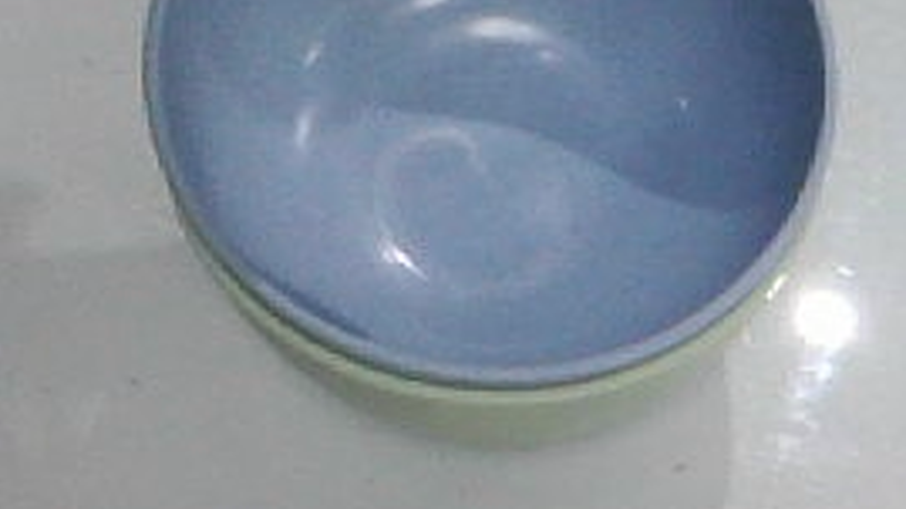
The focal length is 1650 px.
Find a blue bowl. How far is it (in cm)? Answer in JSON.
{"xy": [483, 65], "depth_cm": 38.5}
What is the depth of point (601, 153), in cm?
38.3
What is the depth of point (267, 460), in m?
0.366
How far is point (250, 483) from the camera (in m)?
0.364
